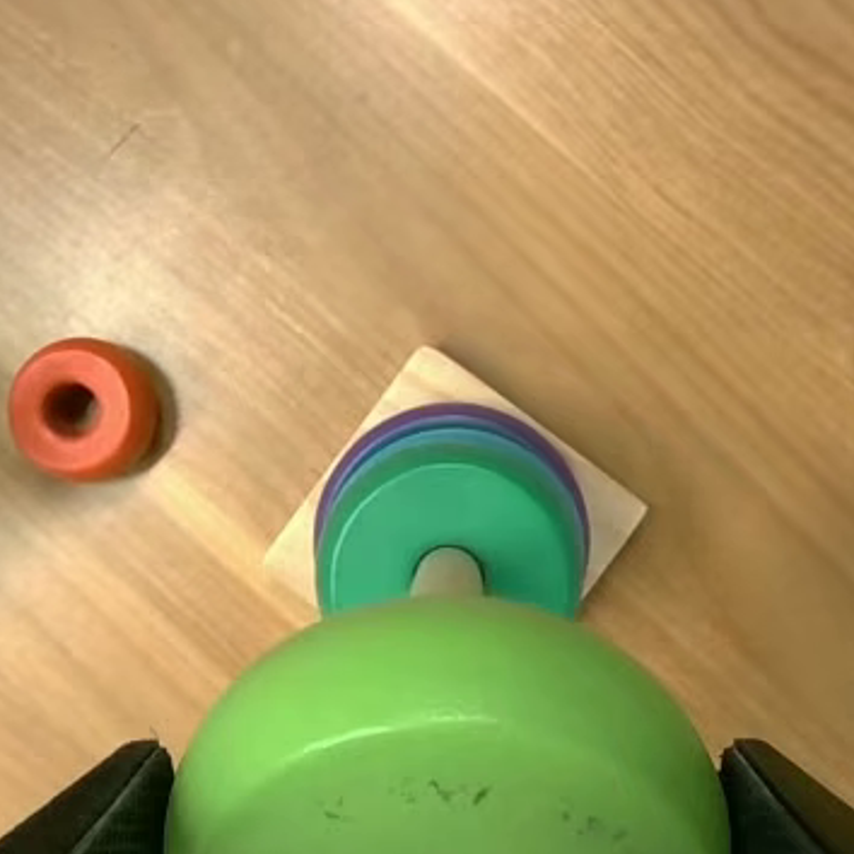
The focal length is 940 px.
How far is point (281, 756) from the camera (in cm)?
8.0
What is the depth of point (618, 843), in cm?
8.1
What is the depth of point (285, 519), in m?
0.298
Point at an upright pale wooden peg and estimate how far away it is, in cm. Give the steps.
Position in the image: (447, 575)
Endpoints: (416, 572), (481, 572)
Size in pixels = 481 − 416 = 65 px
Physical size ≈ 1.3 cm
Depth = focal length × physical size / size in pixels = 940 × 1.3 / 65 = 18.8 cm
